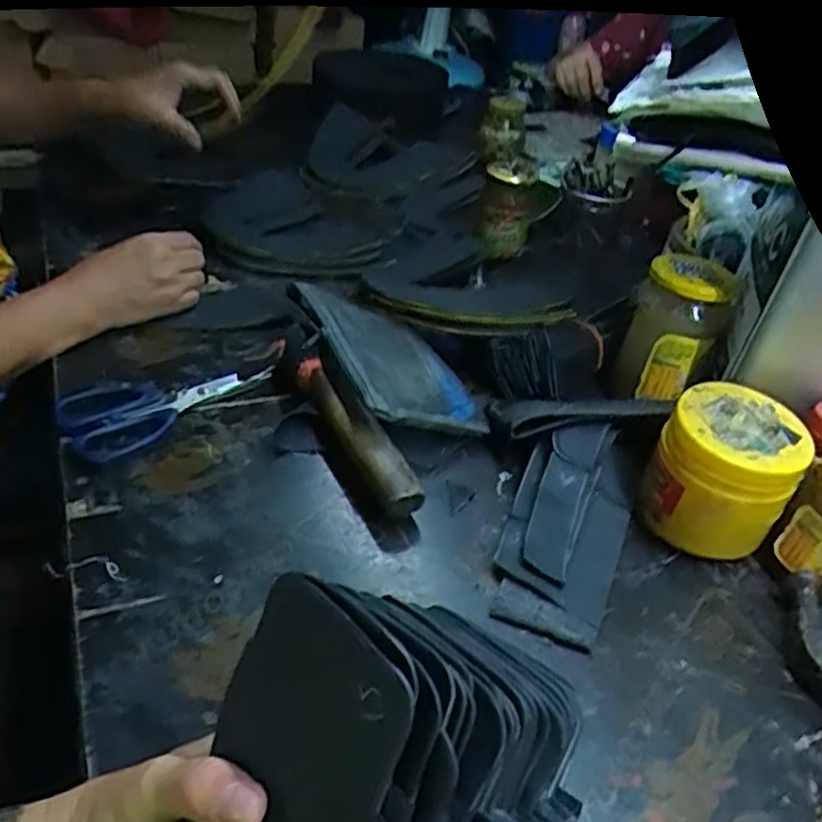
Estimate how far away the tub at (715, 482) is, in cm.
53.5
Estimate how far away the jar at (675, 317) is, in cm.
63.8
